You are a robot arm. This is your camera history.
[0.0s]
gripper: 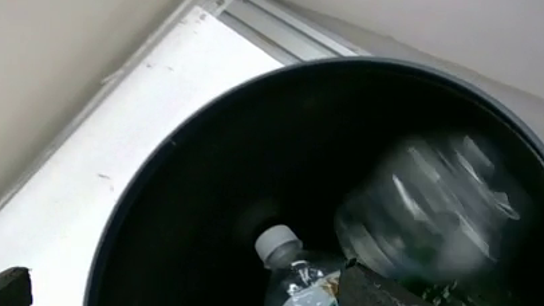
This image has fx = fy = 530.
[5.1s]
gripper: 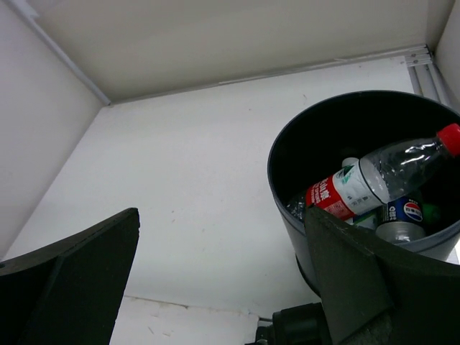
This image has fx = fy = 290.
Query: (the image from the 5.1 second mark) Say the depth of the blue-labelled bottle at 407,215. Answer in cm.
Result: 35.1 cm
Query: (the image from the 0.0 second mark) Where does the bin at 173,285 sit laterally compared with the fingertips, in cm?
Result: 1.2 cm to the left
